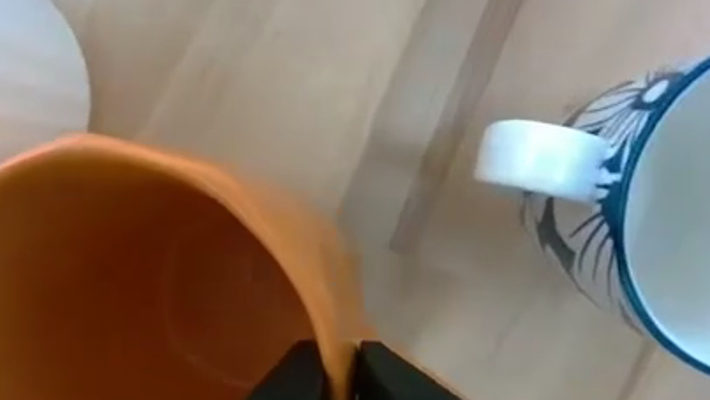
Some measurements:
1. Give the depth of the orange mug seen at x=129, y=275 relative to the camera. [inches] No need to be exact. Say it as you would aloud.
Six inches
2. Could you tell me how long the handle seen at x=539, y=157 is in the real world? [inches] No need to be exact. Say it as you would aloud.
One inch
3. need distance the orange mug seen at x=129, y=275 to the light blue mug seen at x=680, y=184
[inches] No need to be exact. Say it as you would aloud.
Six inches
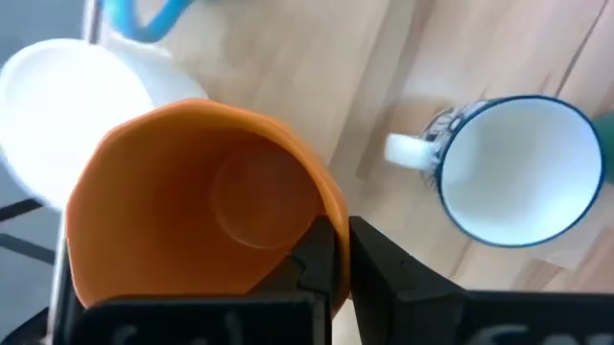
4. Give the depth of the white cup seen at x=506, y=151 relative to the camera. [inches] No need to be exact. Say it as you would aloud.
Seven inches
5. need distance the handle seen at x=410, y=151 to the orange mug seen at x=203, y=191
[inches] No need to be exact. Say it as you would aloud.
Four inches
